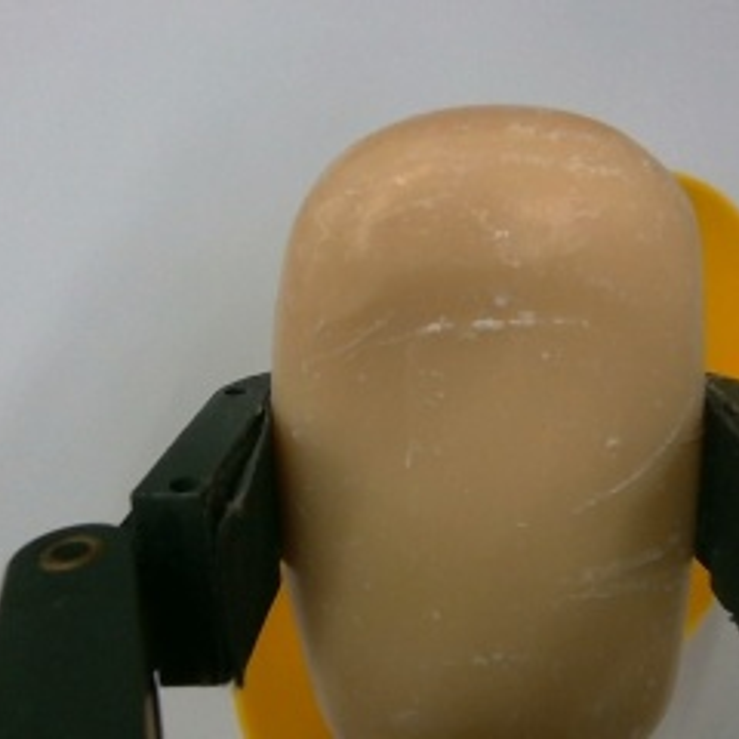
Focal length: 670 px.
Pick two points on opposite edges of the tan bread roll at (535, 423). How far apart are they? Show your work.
Actual size ≈ 5.4 cm
Opposite edges: (278, 423), (697, 423)
Apparent size = 697 − 278 = 419 px
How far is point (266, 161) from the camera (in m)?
0.210
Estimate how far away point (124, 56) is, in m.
0.229
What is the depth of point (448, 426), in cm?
7.6
